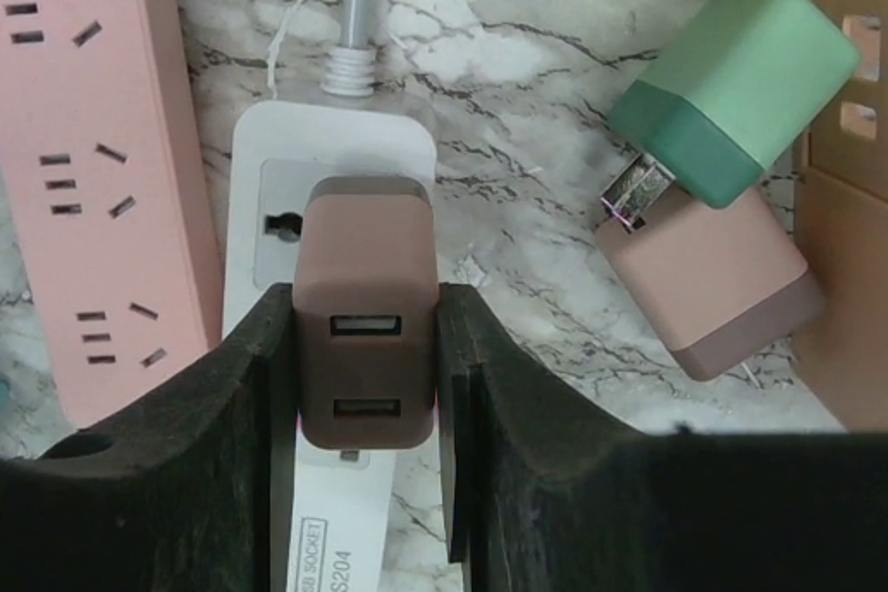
object width the green adapter seen at (723, 98) (meters):
0.038
front-most of the green adapter seen at (723, 98), the brown plug seen at (363, 295):
brown plug
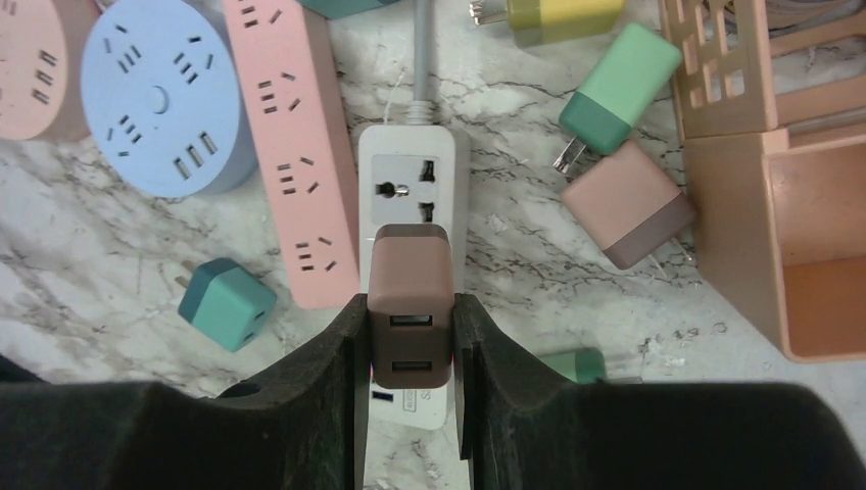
object width the brown plug seen at (410, 296) (meters):
0.025
front-most of the round blue socket, the brown plug seen at (410, 296):
brown plug
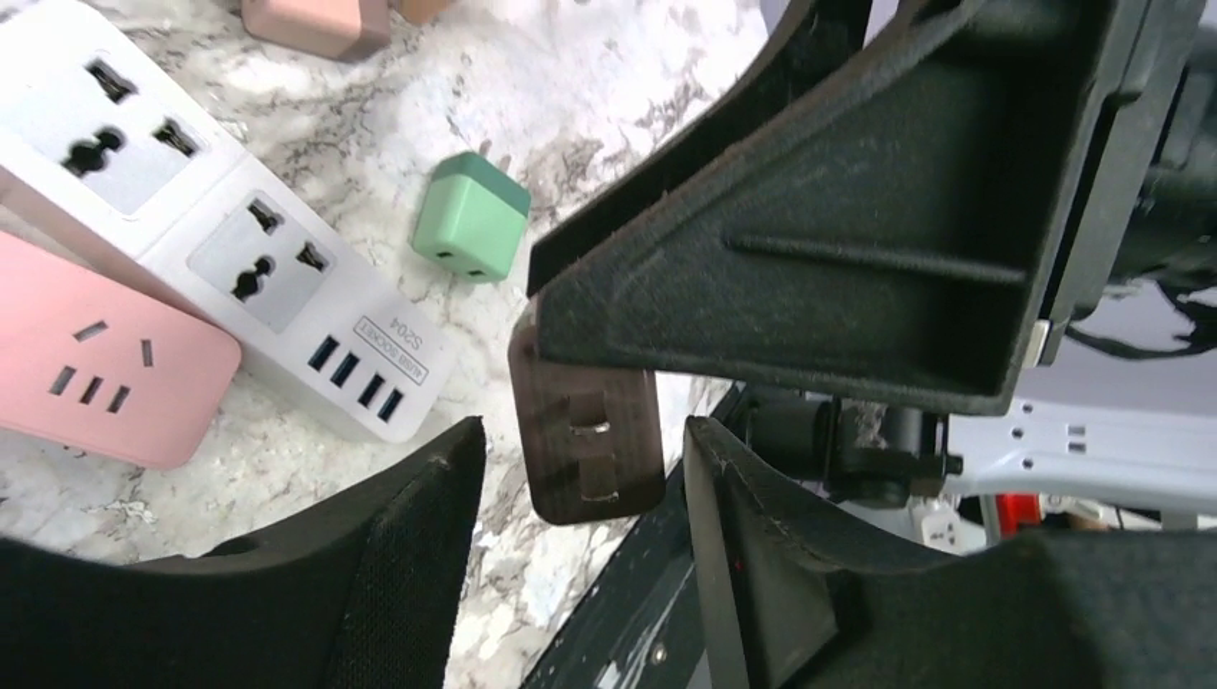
object width the teal plug (meters):
0.044
front-most of the white power strip seen at (132, 180), the teal plug:
white power strip
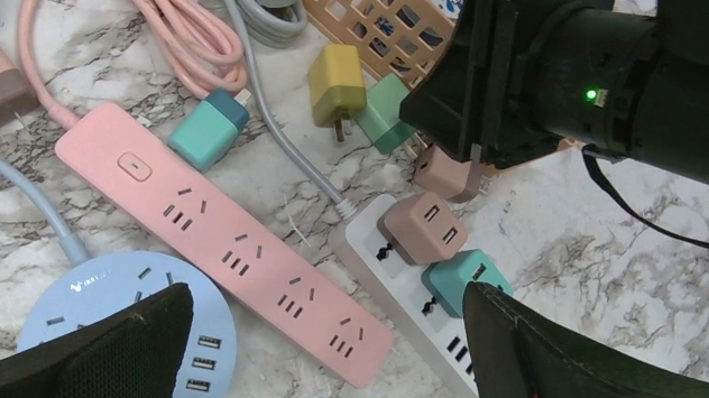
object width the long pink power strip (meters):
0.042
